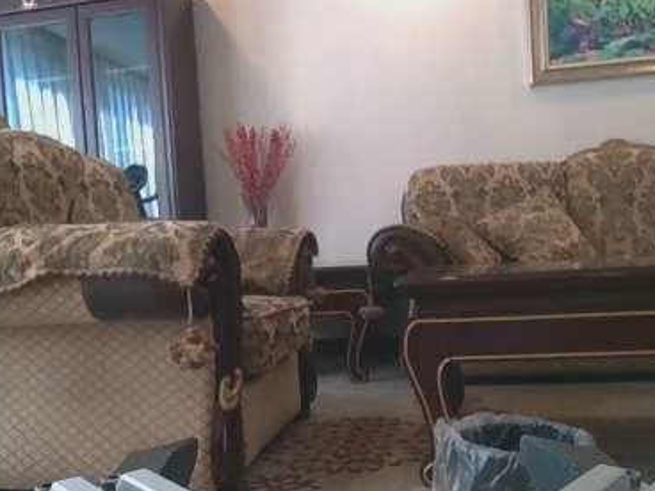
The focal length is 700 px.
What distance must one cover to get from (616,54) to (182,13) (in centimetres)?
216.4

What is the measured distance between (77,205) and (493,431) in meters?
1.403

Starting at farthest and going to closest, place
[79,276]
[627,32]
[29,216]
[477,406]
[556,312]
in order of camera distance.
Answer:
[627,32] → [477,406] → [29,216] → [556,312] → [79,276]

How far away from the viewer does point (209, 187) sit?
3820mm

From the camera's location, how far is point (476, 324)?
1.590 meters

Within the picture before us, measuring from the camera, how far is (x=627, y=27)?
340.7 centimetres

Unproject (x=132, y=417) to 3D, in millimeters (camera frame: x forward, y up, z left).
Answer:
(1526, -382, 432)

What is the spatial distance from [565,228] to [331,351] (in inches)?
52.33

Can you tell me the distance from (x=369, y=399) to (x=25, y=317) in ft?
4.648

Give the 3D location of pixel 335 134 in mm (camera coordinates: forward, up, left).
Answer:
(3690, 571, -40)

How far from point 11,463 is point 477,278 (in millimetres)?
1143

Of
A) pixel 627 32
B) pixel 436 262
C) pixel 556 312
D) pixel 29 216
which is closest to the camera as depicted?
pixel 556 312

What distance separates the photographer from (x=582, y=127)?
136.15 inches

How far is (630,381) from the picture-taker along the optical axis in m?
2.660

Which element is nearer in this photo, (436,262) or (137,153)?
(436,262)

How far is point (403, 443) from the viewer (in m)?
1.971

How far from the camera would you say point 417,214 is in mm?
3283

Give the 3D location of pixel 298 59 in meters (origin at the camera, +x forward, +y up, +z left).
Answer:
(3.726, 0.965, 0.155)

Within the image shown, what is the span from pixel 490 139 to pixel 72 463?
2646 mm

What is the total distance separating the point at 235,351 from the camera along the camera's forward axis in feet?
5.237

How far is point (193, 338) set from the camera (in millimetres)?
1373

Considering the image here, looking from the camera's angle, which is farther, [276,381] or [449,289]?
[276,381]

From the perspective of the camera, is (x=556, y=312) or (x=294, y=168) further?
(x=294, y=168)
